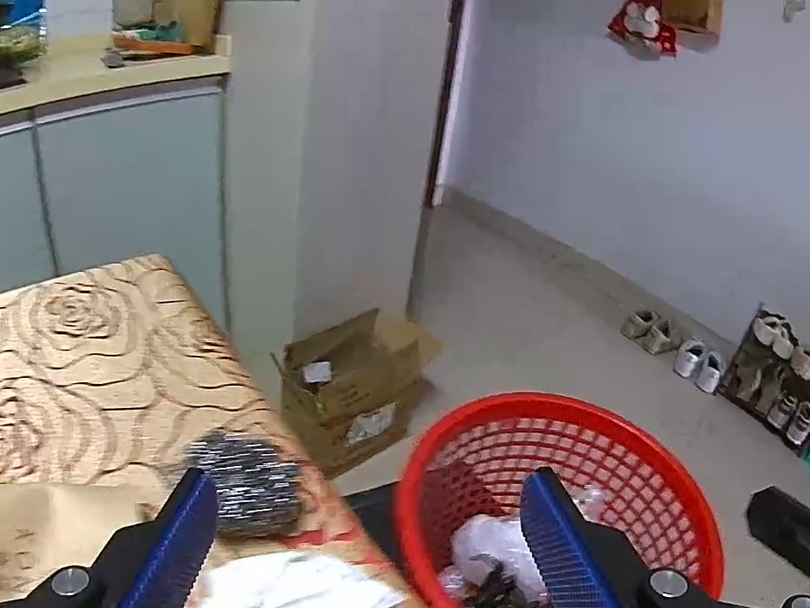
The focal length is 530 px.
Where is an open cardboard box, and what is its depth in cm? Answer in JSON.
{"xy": [349, 377], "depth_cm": 99.0}
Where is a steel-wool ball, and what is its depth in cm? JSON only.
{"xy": [242, 484], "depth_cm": 21.7}
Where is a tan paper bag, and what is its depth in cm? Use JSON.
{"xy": [24, 540], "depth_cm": 16.2}
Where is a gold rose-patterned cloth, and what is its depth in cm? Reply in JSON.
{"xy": [24, 377], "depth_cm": 30.0}
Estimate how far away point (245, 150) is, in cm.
95.3
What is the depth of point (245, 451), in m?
0.226
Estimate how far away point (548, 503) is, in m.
0.099
